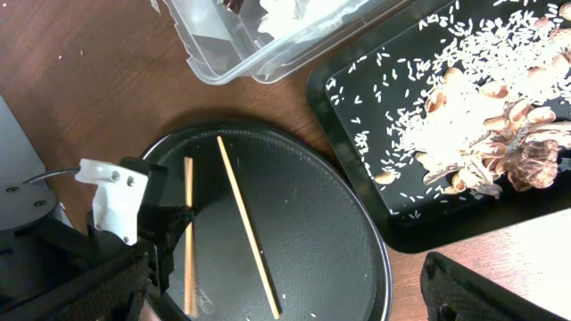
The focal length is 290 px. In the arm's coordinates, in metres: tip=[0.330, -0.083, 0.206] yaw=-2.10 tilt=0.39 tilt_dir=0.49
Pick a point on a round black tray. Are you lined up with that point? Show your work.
Round black tray: pixel (322, 245)
Going straight down, the gripper lands at: (354, 150)
Offset right in the image ≈ -0.028 m
Offset up in the image ≈ -0.111 m
Image right, in the arm's axes = (cos(yaw), sin(yaw)) = (cos(-2.10), sin(-2.10)) = (-0.505, -0.863)
Image up, in the arm's axes = (-sin(yaw), cos(yaw)) = (0.863, -0.505)
Move = offset right × image right + offset up × image up = -0.028 × (-0.505, -0.863) + (-0.111) × (0.863, -0.505) = (-0.082, 0.080) m
Goal = tip + move = (0.330, -0.083) + (-0.082, 0.080) = (0.248, -0.003) m
Distance to move = √((-0.082)² + 0.080²) = 0.115 m
Lined up (within 0.02 m)? 0.115 ≥ 0.02, so no
